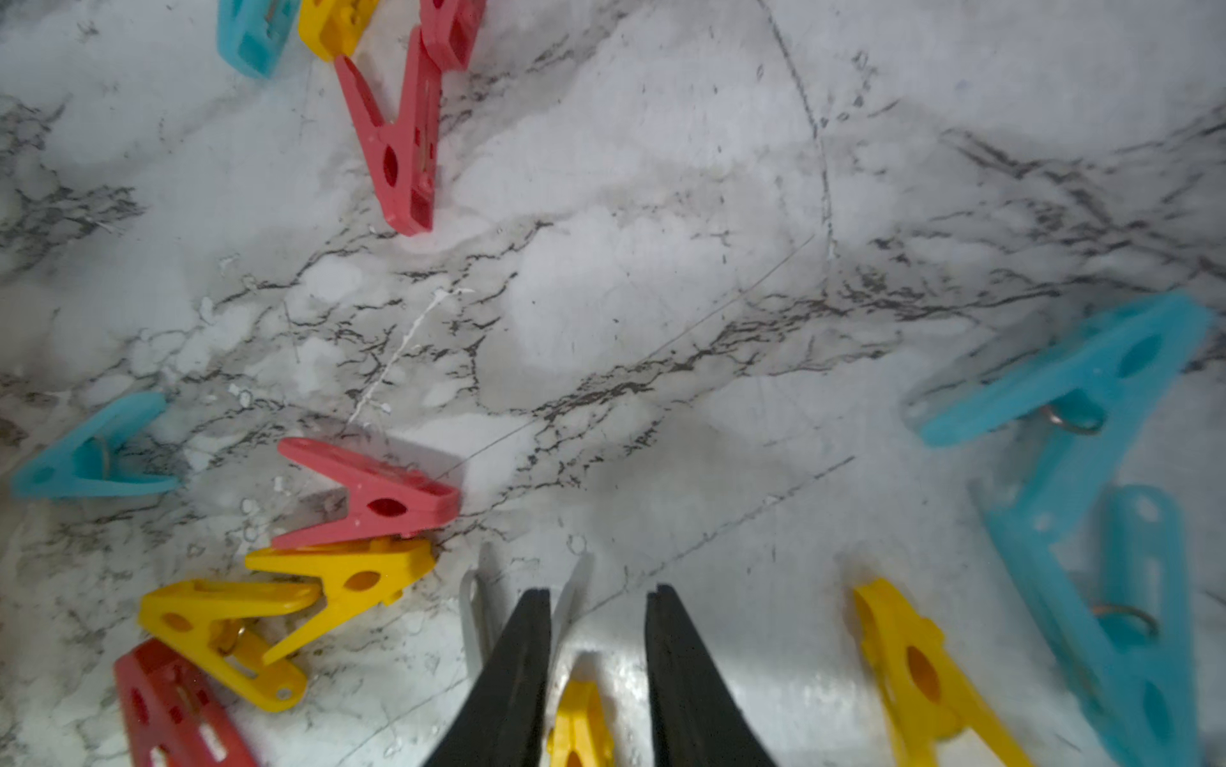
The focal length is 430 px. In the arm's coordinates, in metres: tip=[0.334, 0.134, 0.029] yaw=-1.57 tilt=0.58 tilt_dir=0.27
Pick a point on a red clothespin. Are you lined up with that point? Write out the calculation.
Red clothespin: pixel (398, 145)
Spot straight below the gripper: (613, 580)
Offset right in the image ≈ -0.060 m
Offset up in the image ≈ 0.111 m
Image right, in the arm's axes = (cos(yaw), sin(yaw)) = (cos(-1.57), sin(-1.57)) = (0.001, -1.000)
Image up, in the arm's axes = (-sin(yaw), cos(yaw)) = (1.000, 0.001)
Move = offset right × image right + offset up × image up = -0.060 × (0.001, -1.000) + 0.111 × (1.000, 0.001) = (0.111, 0.060) m
New position = tip + move = (0.334, 0.134) + (0.111, 0.060) = (0.445, 0.194) m
Length of the move = √(0.111² + 0.060²) = 0.126 m
Lined up (within 0.02 m)? 0.126 ≥ 0.02, so no
